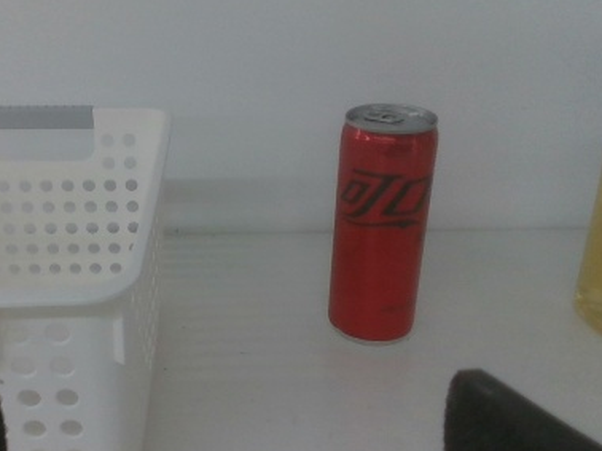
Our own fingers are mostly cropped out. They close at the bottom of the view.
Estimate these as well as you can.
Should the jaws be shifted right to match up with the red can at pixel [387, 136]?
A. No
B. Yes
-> B.
